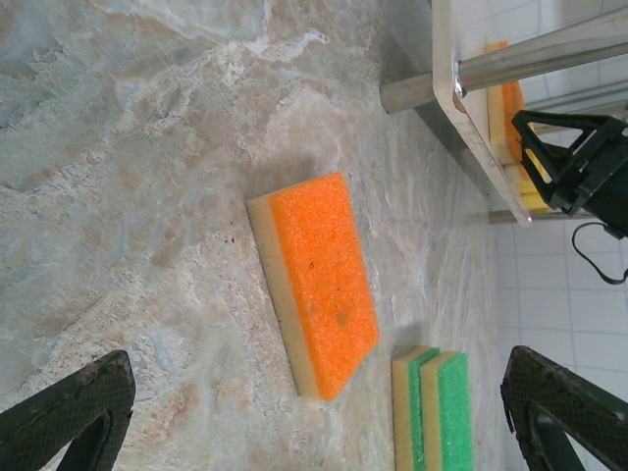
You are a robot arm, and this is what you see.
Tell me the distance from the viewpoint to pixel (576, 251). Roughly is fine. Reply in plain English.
The depth of pixel (576, 251) is 72 centimetres.
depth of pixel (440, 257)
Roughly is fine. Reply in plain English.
Relative to the camera, pixel (440, 257) sits at a depth of 44 centimetres.
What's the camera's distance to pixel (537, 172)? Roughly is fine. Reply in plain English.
The camera's distance to pixel (537, 172) comes out to 43 centimetres.
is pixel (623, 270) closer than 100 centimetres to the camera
yes
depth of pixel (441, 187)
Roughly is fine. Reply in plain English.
The range from the camera to pixel (441, 187) is 46 centimetres.
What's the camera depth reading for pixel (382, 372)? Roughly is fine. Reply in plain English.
From the viewpoint of this photo, pixel (382, 372) is 30 centimetres away.
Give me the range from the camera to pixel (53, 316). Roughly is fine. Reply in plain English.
The estimated depth of pixel (53, 316) from the camera is 12 centimetres.
